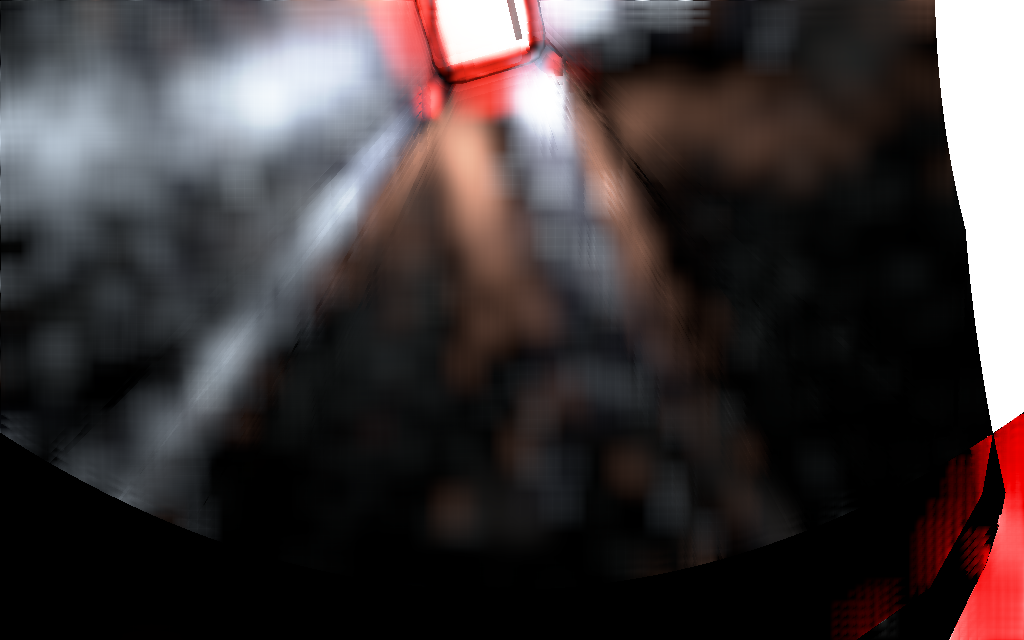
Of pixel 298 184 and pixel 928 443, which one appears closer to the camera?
pixel 928 443

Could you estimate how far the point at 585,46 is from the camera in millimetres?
93

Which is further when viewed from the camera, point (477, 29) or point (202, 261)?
point (477, 29)

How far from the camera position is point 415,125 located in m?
0.136

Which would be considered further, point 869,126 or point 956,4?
point 956,4

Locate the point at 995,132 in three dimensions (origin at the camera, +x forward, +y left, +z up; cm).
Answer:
(24.2, -20.0, 7.7)

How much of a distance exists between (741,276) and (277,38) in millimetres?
68

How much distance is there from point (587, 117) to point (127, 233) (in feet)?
0.232

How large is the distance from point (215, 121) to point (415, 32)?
145 mm

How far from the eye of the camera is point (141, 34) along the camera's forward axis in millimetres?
48

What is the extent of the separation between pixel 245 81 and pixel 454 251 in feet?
0.096

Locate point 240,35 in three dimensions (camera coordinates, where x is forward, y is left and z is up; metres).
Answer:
(0.065, 0.030, 0.032)

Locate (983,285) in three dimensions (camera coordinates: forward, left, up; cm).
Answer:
(27.7, -22.3, 1.6)

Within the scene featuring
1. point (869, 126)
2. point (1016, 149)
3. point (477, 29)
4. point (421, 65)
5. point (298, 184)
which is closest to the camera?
point (869, 126)

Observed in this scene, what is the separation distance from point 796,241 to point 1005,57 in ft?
0.940

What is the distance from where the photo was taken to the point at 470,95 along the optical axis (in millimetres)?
174

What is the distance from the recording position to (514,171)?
3.49 inches

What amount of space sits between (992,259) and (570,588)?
0.336m

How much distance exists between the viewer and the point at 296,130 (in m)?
0.074

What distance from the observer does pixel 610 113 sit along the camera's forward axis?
78 millimetres

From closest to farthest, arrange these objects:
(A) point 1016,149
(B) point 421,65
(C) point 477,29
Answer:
(B) point 421,65
(C) point 477,29
(A) point 1016,149

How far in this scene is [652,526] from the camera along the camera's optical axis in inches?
1.10

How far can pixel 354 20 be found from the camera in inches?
4.51
